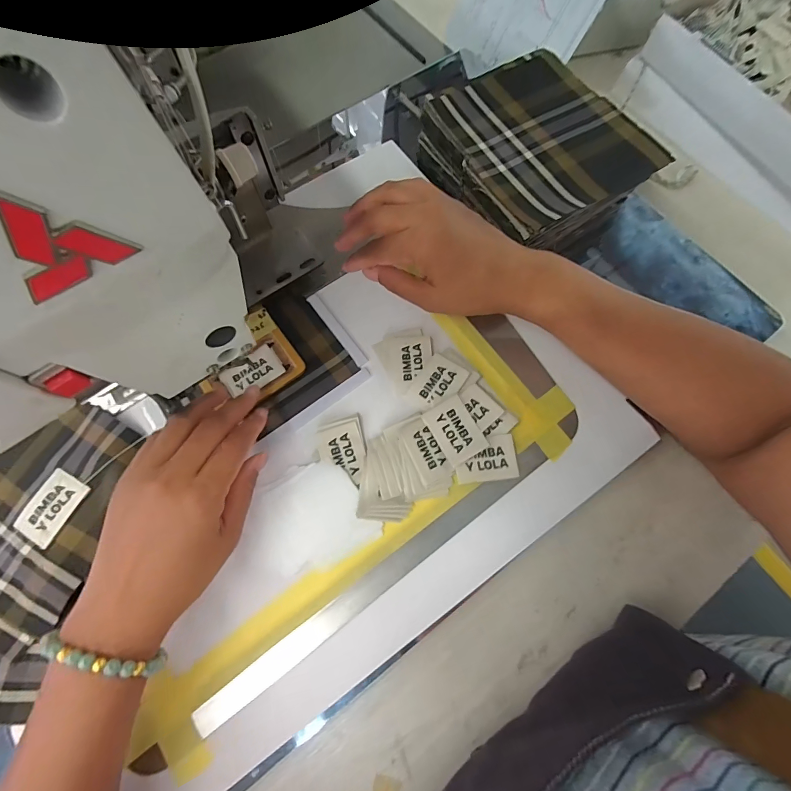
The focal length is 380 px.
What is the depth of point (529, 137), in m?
0.33
